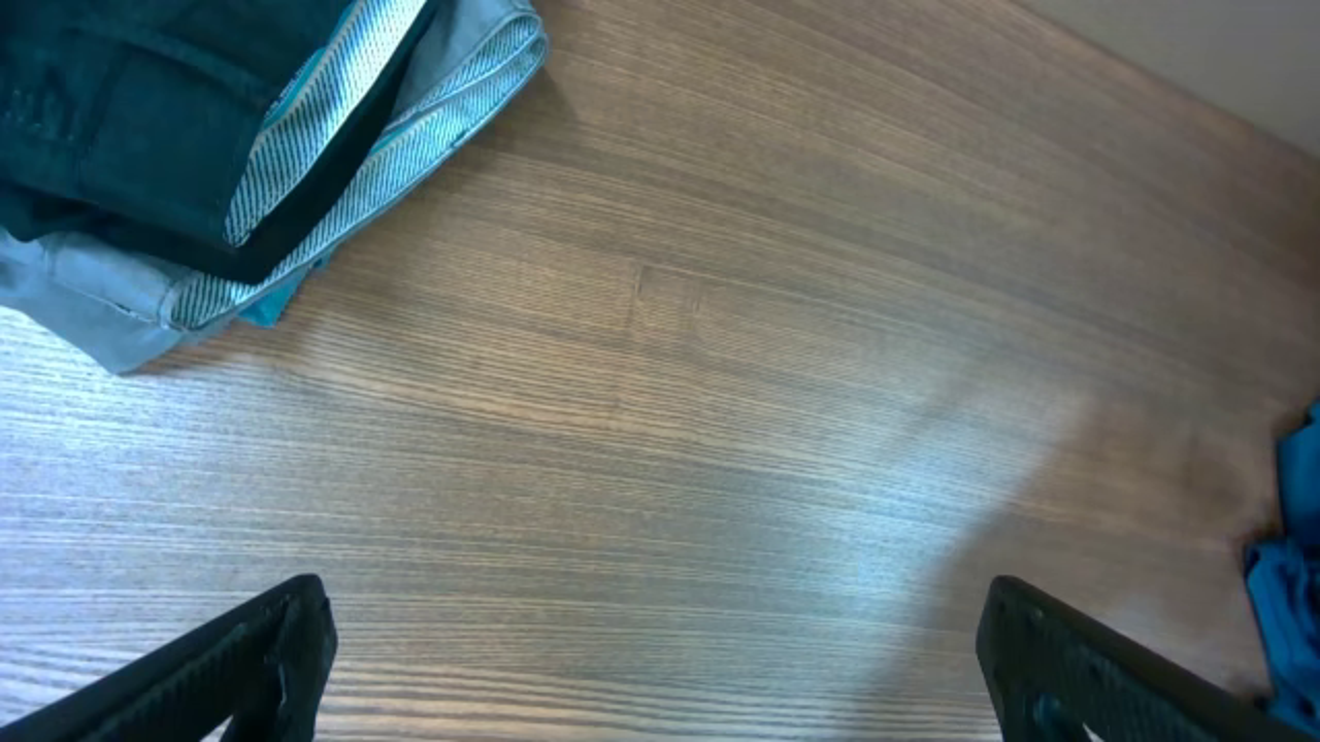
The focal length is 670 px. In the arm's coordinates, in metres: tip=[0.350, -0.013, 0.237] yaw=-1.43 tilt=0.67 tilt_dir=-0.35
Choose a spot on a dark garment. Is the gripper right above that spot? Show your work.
Dark garment: pixel (145, 81)
Where the gripper would land: (479, 499)
Offset right in the image ≈ -0.110 m
Offset up in the image ≈ 0.127 m
Image right, in the arm's axes = (cos(yaw), sin(yaw)) = (cos(-1.43), sin(-1.43)) = (0.140, -0.990)
Image up, in the arm's axes = (-sin(yaw), cos(yaw)) = (0.990, 0.140)
Move = offset right × image right + offset up × image up = -0.110 × (0.140, -0.990) + 0.127 × (0.990, 0.140) = (0.110, 0.127) m
Goal = tip + move = (0.350, -0.013) + (0.110, 0.127) = (0.460, 0.114) m
Distance to move = √(0.110² + 0.127²) = 0.168 m
Lined up (within 0.02 m)? 0.168 ≥ 0.02, so no
